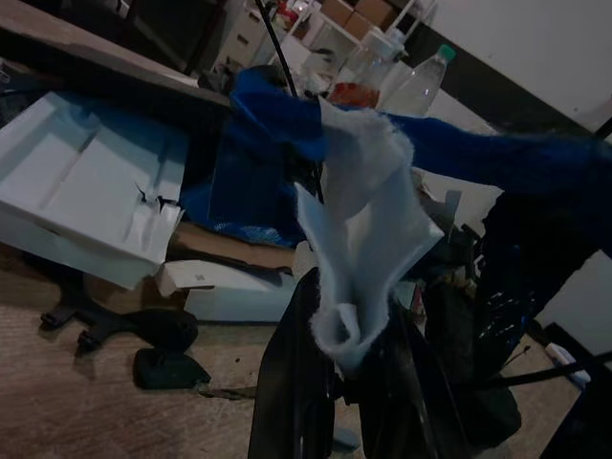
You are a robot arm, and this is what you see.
Between the spot at (x=317, y=384) and the spot at (x=136, y=116), the lens is nearest to the spot at (x=317, y=384).
The distance separating the spot at (x=51, y=359) and the spot at (x=68, y=352) is roughly 0.8 centimeters.
In camera coordinates, the spot at (x=51, y=359) has a depth of 17.2 centimeters.
The distance separating the spot at (x=136, y=116) and the spot at (x=317, y=384) is roughly 30.6 centimeters.
The spot at (x=335, y=299) has a depth from the camera of 7.4 centimeters.
The estimated depth of the spot at (x=523, y=422) from the camera is 38.3 centimeters.
